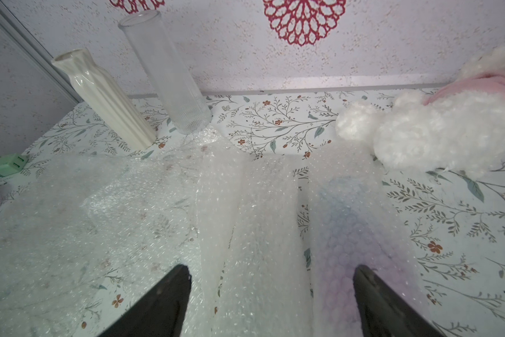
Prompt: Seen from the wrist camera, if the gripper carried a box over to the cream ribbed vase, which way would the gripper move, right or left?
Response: Left.

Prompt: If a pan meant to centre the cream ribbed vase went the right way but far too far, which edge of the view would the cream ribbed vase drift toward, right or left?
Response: Right.

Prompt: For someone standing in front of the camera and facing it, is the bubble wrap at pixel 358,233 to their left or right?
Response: Left.

